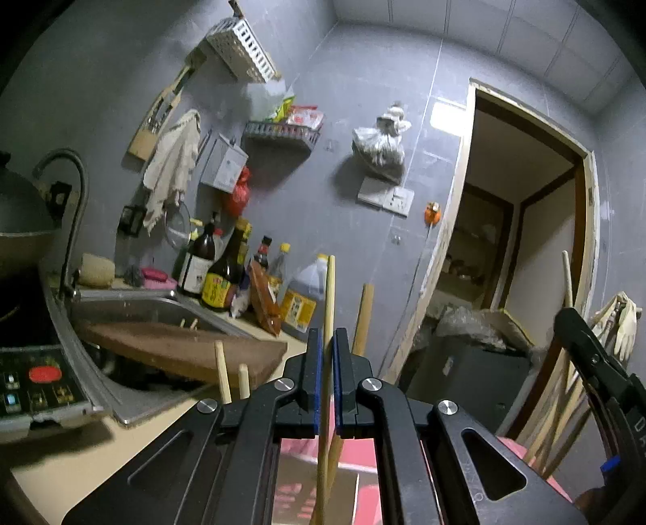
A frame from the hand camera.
doorway (x, y) ... (525, 242)
larger camera distance the spot at pixel (242, 192) or the spot at pixel (167, 171) ... the spot at pixel (242, 192)
steel sink visible ... true
